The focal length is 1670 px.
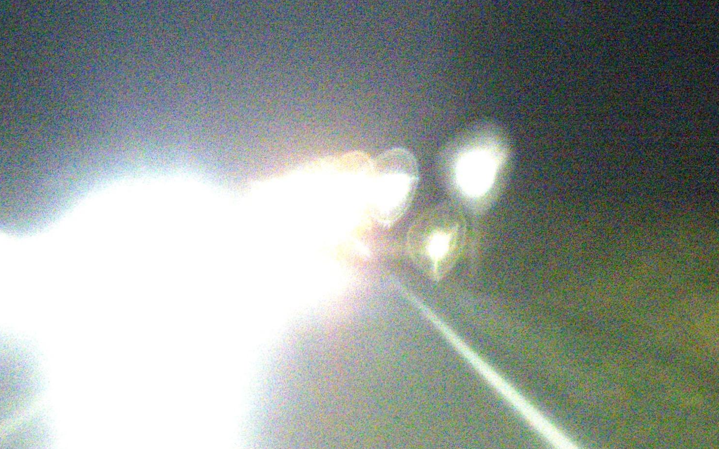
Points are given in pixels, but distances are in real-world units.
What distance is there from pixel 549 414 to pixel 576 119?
78.5 ft

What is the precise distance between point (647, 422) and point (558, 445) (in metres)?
1.32

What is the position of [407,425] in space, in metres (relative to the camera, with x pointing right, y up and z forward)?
(0.33, -1.39, 11.57)

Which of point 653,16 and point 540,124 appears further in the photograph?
point 653,16

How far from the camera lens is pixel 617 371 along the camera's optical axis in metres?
16.0

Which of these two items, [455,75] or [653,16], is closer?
[455,75]

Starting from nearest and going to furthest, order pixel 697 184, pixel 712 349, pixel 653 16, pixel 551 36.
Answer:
pixel 712 349
pixel 697 184
pixel 551 36
pixel 653 16

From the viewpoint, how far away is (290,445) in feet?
34.6

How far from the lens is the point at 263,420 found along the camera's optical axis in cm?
1199

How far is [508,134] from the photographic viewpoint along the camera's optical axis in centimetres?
3603

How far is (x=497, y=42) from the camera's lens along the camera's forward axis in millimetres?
35918

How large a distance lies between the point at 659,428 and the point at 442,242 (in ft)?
81.3

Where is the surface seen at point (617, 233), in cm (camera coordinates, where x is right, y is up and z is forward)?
(551, -19, 3576)

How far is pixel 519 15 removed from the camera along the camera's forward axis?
35.8 meters

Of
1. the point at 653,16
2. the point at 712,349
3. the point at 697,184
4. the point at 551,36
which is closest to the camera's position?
the point at 712,349

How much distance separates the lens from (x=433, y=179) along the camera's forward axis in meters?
36.2

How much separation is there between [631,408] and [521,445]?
2.28 meters

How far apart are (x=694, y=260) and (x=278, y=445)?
1855 cm

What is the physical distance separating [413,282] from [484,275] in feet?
5.07

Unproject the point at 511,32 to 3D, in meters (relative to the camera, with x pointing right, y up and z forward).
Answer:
(3.26, 4.09, 35.82)

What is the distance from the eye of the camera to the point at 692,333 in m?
21.6

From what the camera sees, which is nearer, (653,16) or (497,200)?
(497,200)

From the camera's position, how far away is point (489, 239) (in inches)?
1421
